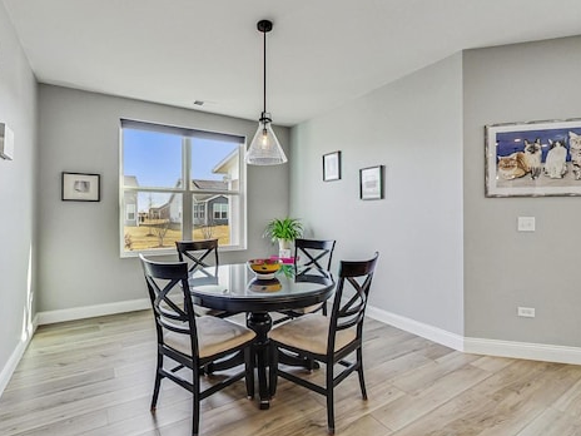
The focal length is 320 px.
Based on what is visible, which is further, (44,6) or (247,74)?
(247,74)

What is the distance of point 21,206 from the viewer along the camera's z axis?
2.60 metres

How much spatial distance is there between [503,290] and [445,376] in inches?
38.4

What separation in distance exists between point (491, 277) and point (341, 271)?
1.83 m

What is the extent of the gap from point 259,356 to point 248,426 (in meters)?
0.41

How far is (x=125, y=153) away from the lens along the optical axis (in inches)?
155

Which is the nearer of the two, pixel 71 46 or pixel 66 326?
pixel 71 46

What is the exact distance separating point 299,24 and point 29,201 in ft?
9.51

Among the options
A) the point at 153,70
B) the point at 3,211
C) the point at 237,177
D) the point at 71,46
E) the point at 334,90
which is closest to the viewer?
the point at 3,211

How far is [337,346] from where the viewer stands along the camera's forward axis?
1.98 metres

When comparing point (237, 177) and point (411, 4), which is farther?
point (237, 177)

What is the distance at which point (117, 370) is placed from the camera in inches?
96.0

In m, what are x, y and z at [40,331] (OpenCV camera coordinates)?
(-2.60, 1.17, 3.14)

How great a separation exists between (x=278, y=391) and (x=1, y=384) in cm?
188

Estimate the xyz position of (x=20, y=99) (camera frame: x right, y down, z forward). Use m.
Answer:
(-2.28, -1.00, 2.53)

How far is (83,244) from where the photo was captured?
141 inches

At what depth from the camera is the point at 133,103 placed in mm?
3863

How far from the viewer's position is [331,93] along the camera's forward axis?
3887mm

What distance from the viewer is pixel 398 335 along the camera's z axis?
3.35 metres

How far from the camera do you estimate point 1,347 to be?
2.06 meters

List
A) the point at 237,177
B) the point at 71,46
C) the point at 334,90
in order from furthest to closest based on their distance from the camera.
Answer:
the point at 237,177 > the point at 334,90 > the point at 71,46

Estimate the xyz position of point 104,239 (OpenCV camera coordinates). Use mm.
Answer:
(-2250, 263, 3710)

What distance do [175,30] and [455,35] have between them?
7.30ft
